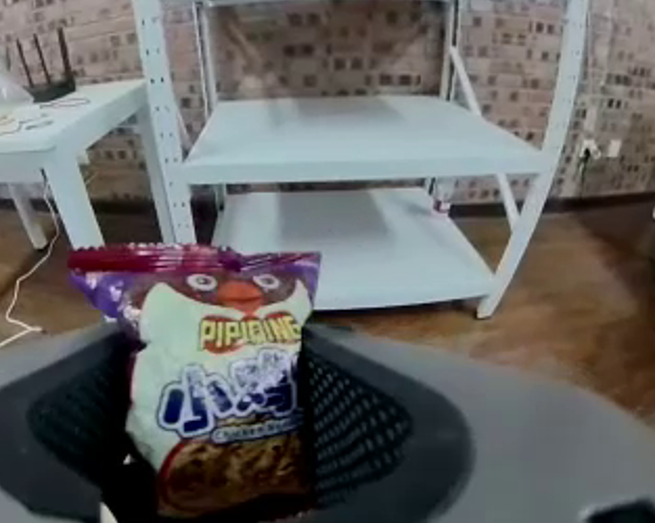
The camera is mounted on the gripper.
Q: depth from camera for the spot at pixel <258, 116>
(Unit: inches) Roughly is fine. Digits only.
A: 36
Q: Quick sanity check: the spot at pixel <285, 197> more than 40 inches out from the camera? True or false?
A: true
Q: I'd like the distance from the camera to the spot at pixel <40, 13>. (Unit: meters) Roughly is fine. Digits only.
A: 0.72
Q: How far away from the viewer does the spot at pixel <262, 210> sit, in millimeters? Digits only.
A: 1269
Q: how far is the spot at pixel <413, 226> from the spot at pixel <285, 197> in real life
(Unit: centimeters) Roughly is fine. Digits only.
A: 53
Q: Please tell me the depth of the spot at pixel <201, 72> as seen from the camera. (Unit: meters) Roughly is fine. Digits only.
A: 0.97
